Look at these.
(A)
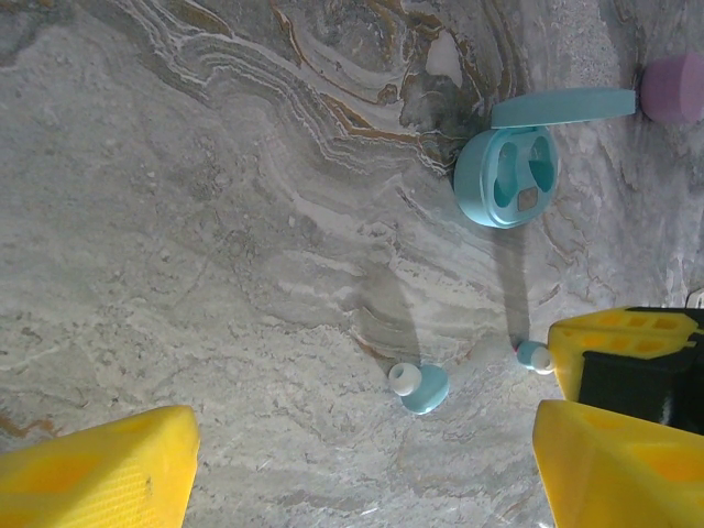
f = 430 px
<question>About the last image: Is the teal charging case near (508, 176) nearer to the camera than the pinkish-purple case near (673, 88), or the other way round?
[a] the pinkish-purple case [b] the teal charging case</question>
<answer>b</answer>
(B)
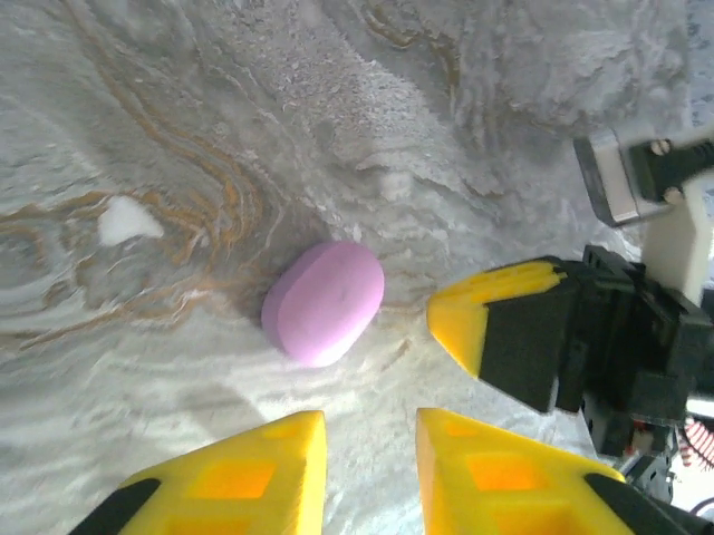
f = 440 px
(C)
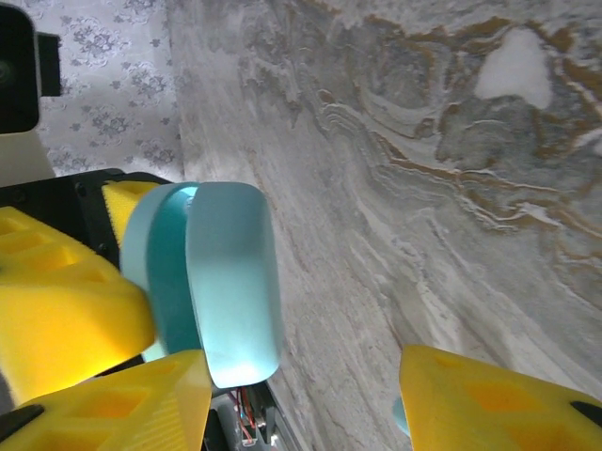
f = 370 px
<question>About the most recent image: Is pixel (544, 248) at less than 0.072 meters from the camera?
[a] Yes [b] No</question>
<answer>b</answer>
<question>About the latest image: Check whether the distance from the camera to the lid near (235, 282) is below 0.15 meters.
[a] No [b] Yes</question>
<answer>b</answer>
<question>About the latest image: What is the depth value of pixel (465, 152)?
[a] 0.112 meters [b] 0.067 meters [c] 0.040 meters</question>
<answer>a</answer>
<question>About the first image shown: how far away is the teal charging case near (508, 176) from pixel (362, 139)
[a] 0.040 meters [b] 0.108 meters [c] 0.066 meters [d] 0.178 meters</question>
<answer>c</answer>
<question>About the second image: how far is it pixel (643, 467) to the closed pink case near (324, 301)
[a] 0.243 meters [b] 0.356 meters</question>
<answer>b</answer>
